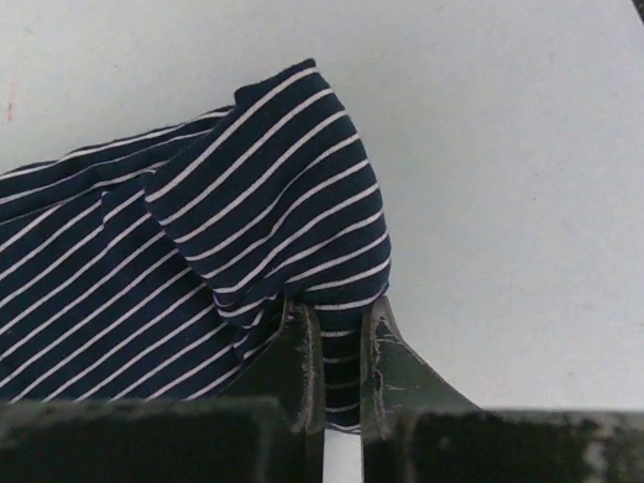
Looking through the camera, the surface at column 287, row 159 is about 5.3 inches away.
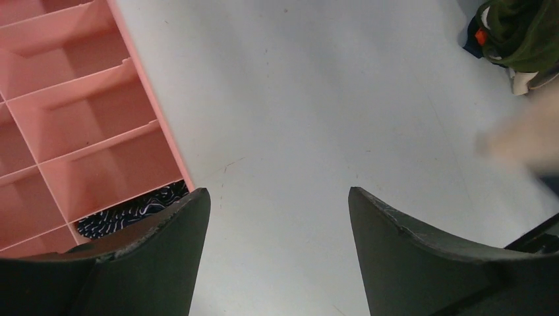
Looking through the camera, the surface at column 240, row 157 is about 14.0 inches away.
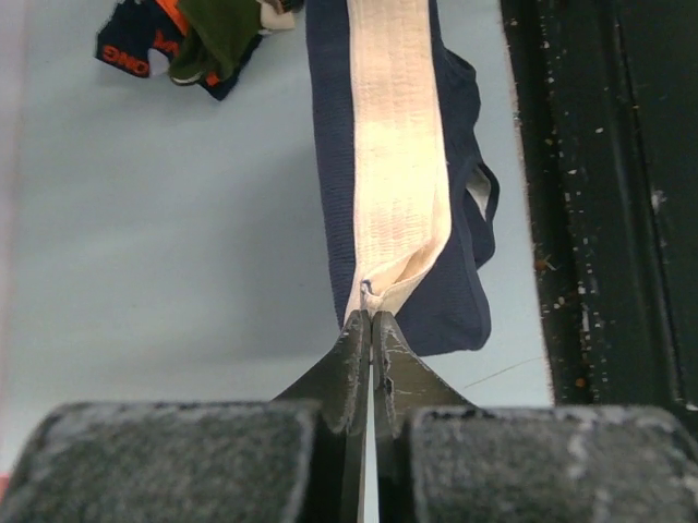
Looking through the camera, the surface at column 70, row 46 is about 27.3 inches away.
